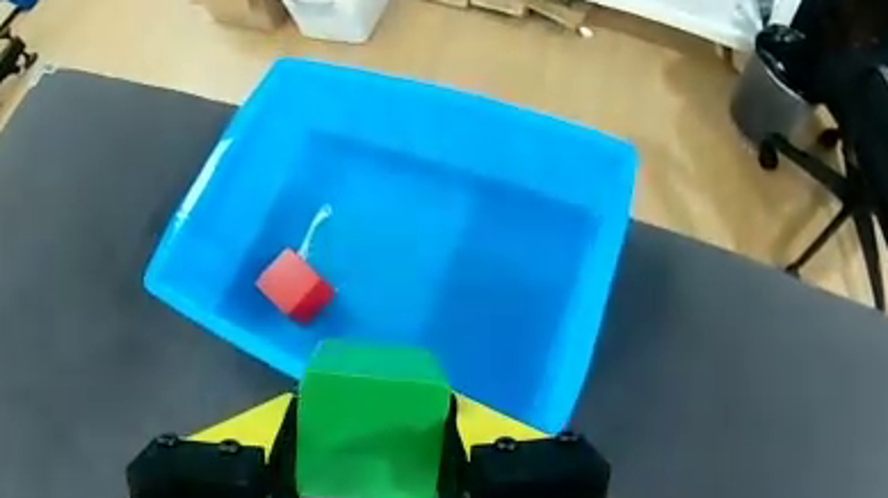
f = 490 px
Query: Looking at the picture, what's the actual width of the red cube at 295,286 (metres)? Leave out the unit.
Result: 0.040
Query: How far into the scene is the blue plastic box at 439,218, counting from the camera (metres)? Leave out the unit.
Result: 0.300
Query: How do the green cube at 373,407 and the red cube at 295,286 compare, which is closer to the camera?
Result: green cube
